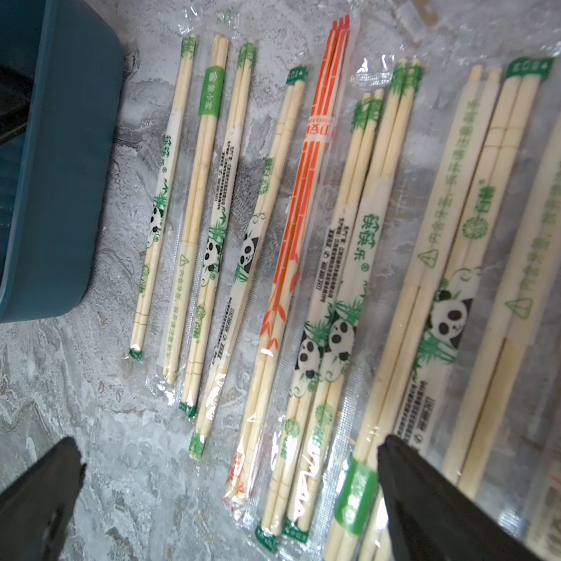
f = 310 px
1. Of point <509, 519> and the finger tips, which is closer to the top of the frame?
The finger tips
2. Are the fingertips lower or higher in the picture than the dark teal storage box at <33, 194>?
Lower
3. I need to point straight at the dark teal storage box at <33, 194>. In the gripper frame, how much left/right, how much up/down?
4.9 in left / 1.7 in up
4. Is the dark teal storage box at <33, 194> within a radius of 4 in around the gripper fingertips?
Nope
